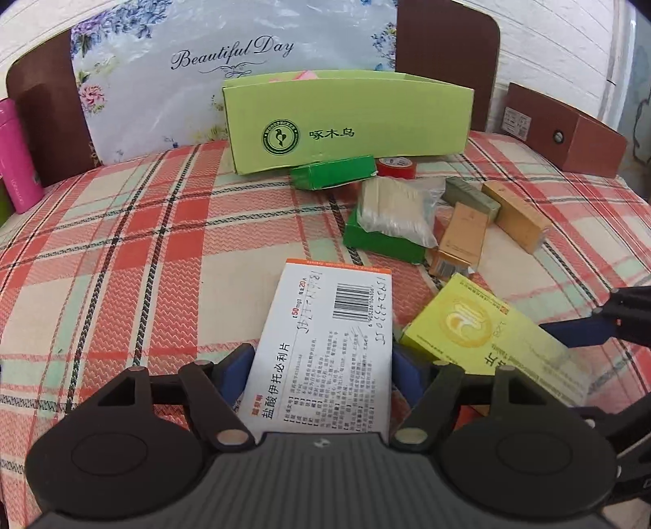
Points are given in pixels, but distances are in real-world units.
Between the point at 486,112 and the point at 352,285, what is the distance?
51.7 cm

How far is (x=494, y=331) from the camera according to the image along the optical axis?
0.15 meters

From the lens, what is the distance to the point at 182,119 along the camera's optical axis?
0.37 meters

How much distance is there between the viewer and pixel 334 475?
49 mm

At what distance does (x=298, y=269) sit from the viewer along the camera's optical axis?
0.567 feet

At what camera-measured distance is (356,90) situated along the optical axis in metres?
0.25

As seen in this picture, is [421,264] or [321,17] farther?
[321,17]

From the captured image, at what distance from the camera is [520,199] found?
24.3 centimetres

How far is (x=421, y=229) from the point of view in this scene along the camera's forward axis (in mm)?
196

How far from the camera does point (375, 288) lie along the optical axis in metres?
0.16

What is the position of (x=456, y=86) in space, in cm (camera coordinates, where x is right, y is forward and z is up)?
(15.0, 26.4, 21.0)

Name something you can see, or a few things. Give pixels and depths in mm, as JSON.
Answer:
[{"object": "plaid desk", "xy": [121, 252], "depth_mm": 219}, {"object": "open light-green carton", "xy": [349, 118], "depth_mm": 265}, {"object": "white medicine box", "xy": [325, 342], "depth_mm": 139}]

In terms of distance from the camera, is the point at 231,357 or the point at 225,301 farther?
the point at 225,301

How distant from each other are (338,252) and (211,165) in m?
0.21

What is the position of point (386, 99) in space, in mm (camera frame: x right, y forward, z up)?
(65, 260, 175)

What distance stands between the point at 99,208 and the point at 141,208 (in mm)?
69

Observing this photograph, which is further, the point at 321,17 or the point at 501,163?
the point at 501,163

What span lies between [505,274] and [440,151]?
18.3 centimetres
